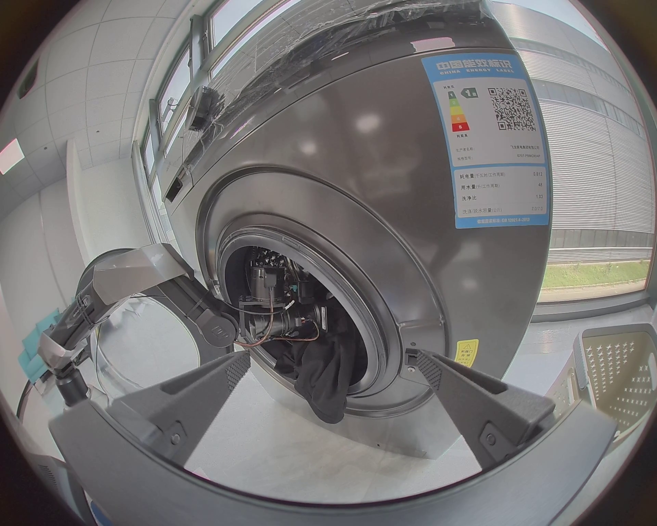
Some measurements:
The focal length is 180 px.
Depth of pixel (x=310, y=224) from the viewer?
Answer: The depth is 153 mm.
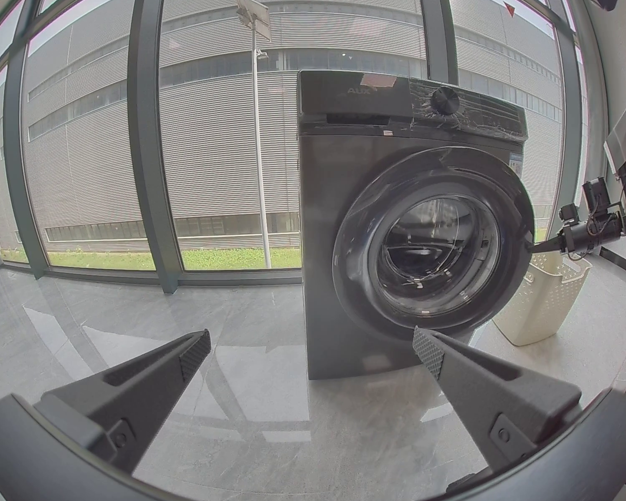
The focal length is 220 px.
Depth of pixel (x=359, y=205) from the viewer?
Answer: The depth is 401 mm.
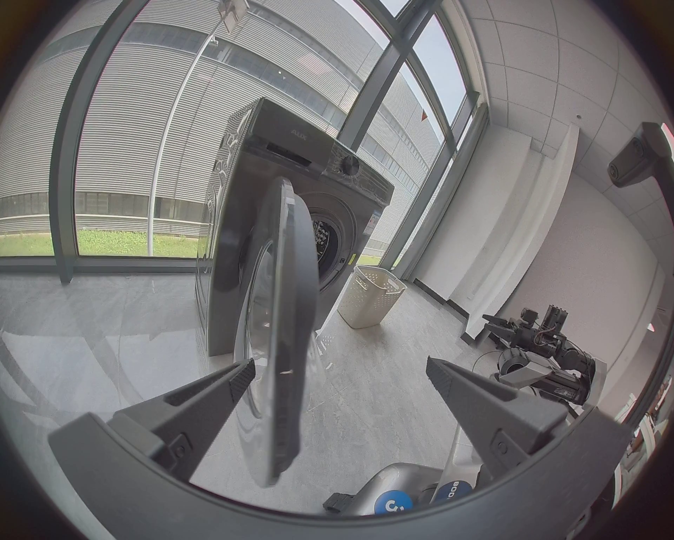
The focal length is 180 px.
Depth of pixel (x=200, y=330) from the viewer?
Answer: The depth is 651 mm.
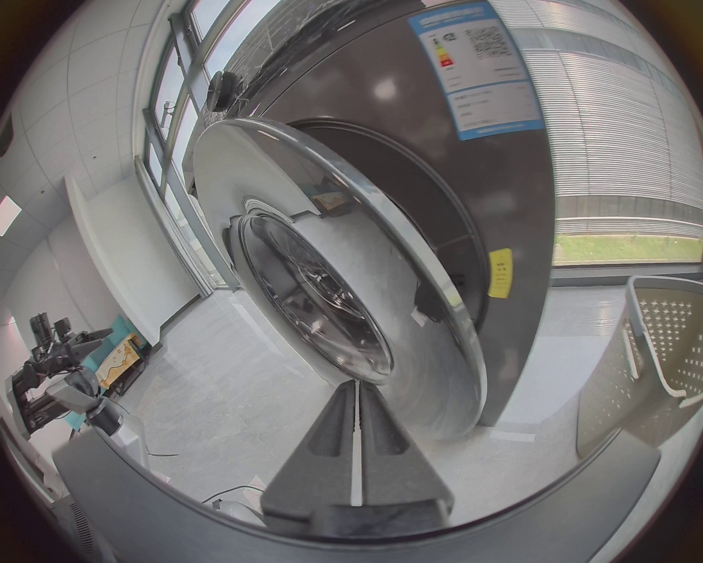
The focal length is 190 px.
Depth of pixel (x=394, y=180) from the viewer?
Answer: The depth is 156 mm.
